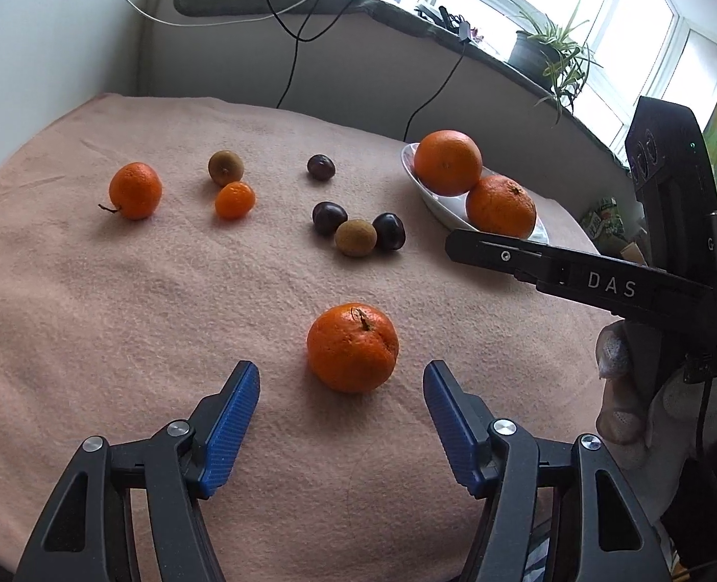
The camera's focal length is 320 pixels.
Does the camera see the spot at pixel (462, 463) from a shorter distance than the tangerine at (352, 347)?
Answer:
Yes
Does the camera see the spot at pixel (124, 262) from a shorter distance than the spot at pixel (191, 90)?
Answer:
Yes
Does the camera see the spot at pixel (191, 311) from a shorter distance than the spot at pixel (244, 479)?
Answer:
No
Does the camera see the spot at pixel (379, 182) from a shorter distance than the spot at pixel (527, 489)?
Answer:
No
